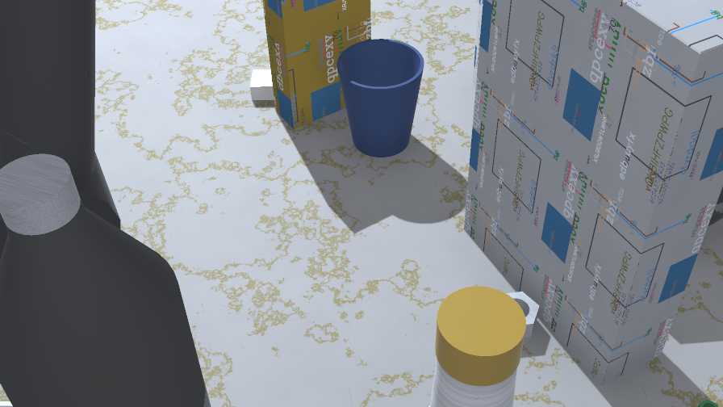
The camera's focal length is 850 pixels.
Along the camera's viewing axis, the block near (x=261, y=85) is 870 millimeters out.
From the viewpoint of this photo, the spot at (x=227, y=293) is 693 millimeters away.
Measured from the camera, the spot at (x=591, y=391) is 617 millimeters away.
Of the cup near (x=383, y=106) and the spot at (x=524, y=184), the one nearer the lens is the spot at (x=524, y=184).
The actual distance between the cup near (x=383, y=106) and the spot at (x=227, y=293) is close to 215 millimeters.
Out of the spot at (x=648, y=356) and the spot at (x=449, y=115), closest to the camera is the spot at (x=648, y=356).
The spot at (x=392, y=181) is at a depth of 786 millimeters.
